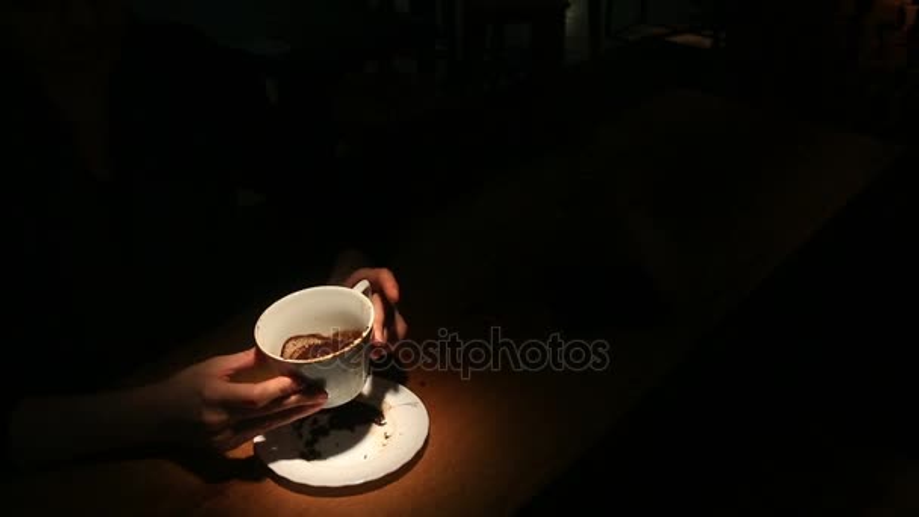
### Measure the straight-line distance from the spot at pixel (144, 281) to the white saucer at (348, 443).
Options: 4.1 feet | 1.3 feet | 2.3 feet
1.3 feet

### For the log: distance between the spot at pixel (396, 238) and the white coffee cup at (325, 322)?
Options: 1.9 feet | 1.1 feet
1.1 feet

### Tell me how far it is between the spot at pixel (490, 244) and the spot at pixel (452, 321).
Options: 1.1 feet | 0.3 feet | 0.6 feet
0.6 feet

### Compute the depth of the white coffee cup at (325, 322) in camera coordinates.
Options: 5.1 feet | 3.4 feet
3.4 feet

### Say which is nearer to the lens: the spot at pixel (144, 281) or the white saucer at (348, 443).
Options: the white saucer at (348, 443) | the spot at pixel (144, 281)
the white saucer at (348, 443)

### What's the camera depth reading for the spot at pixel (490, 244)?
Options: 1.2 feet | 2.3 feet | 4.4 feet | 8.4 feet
4.4 feet

